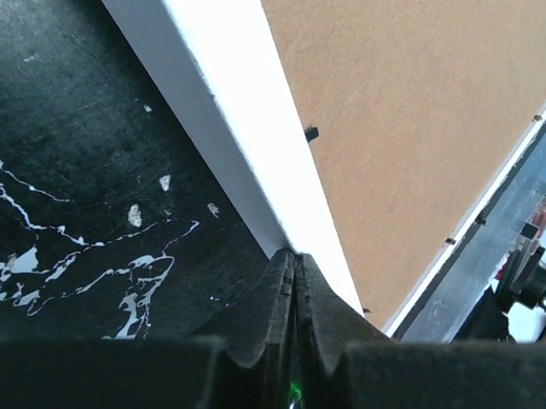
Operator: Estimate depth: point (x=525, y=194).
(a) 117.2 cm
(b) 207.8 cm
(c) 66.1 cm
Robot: c
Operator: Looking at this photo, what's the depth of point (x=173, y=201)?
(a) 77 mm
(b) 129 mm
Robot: b
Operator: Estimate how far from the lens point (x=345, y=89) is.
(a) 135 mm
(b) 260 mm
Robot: a
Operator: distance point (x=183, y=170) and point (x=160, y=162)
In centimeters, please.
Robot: 0.9 cm
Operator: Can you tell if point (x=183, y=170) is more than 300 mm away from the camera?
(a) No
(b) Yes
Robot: a
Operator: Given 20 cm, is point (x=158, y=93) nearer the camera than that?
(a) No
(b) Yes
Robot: b
